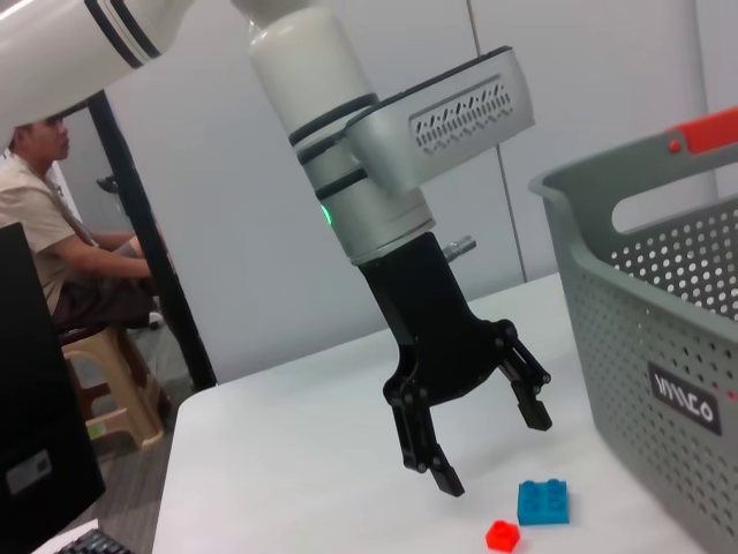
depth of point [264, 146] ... 0.760 m
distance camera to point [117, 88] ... 0.728 m
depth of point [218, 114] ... 0.745 m
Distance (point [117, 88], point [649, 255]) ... 0.544 m
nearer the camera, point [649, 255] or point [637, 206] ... Point [649, 255]
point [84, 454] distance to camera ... 0.832 m
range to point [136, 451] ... 2.345 m
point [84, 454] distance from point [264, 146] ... 0.422 m
